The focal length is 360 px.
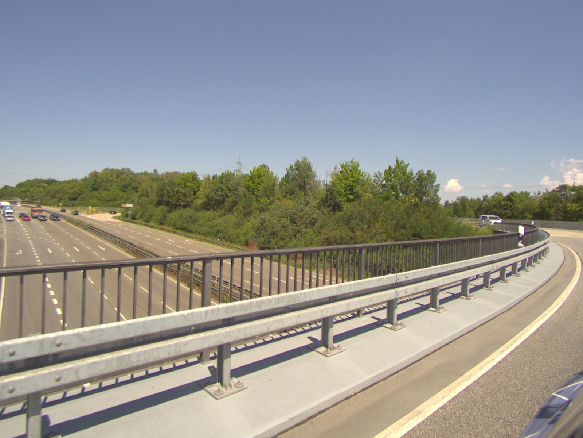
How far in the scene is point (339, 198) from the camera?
201 feet

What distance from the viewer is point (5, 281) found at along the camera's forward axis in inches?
1321

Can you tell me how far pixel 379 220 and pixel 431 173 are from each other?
986 centimetres

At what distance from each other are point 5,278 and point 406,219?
1872 inches

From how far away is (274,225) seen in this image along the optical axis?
63.9 meters

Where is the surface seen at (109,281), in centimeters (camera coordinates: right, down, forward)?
(-1815, 595, 3519)

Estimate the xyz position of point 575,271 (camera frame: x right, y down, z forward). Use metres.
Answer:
(8.48, 1.50, 11.28)

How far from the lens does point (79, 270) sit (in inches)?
1553

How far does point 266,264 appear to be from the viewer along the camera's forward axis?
5033cm

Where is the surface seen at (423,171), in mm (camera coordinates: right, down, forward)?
(18727, -6462, 52407)

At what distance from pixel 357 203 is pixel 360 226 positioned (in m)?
5.88

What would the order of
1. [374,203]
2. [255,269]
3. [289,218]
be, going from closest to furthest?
[255,269]
[374,203]
[289,218]

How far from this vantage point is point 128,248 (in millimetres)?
53695

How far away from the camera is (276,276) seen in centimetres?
4186

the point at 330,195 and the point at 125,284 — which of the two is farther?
the point at 330,195

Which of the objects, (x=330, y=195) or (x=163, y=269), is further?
(x=330, y=195)

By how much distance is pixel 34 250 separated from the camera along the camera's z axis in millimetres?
51174

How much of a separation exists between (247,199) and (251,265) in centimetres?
3055

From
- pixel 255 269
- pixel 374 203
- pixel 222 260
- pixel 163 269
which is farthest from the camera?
pixel 374 203

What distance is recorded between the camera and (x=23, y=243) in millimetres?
58331

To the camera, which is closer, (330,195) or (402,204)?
(402,204)

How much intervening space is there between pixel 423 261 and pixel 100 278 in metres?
37.4

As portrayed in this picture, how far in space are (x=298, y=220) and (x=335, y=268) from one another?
1566cm
